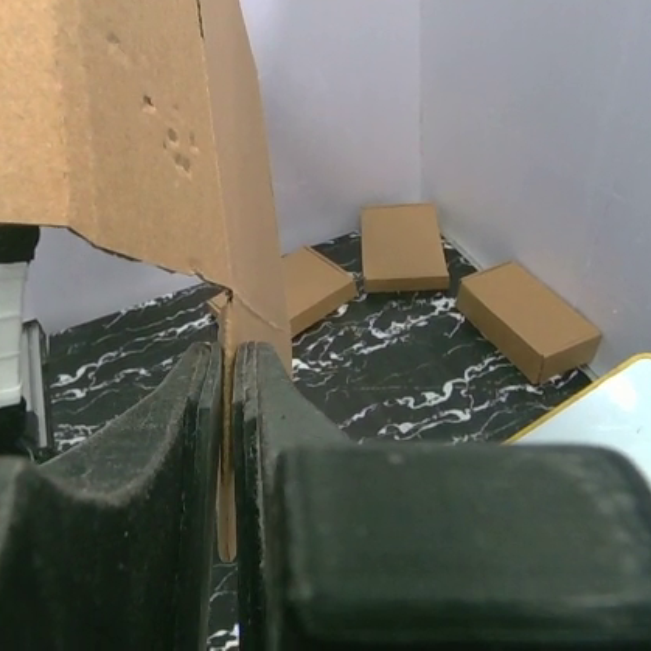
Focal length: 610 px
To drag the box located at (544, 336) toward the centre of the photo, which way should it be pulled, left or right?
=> left
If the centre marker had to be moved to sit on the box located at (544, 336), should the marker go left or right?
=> right
